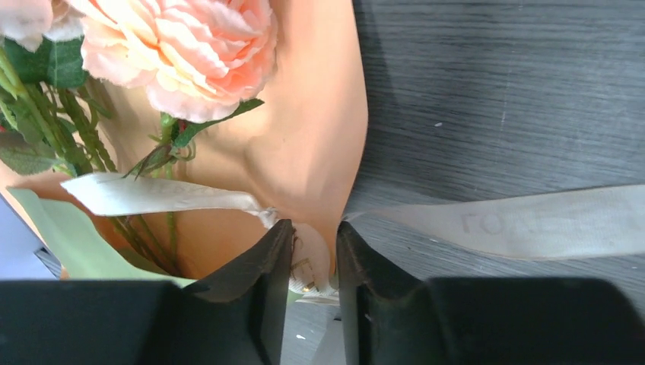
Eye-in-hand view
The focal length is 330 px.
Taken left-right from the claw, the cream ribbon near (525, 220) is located 4 in right.
